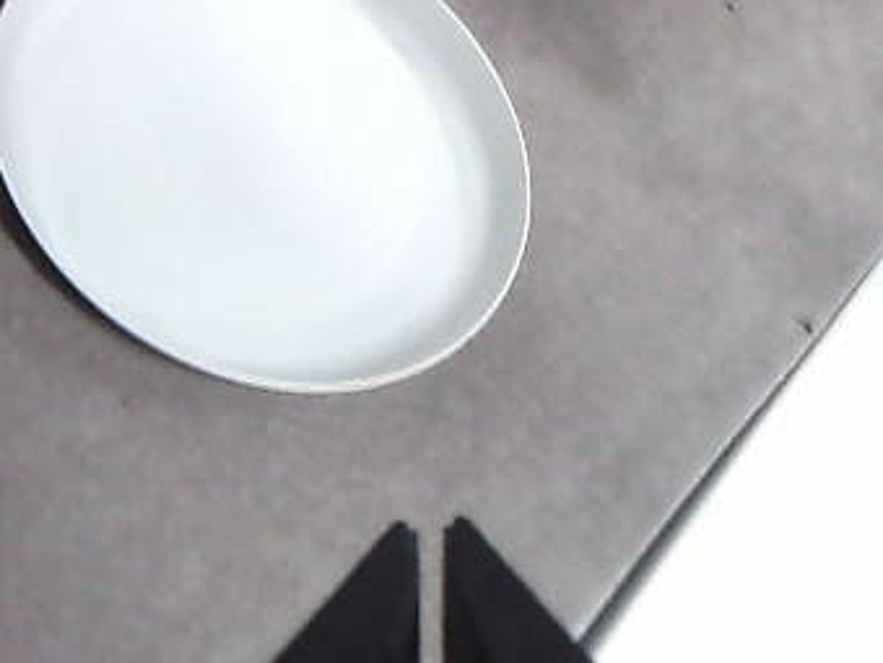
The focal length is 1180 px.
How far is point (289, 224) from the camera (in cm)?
39.8
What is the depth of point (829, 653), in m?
0.42
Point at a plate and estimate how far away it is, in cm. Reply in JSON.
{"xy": [261, 141], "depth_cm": 40.7}
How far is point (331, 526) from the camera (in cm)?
36.2
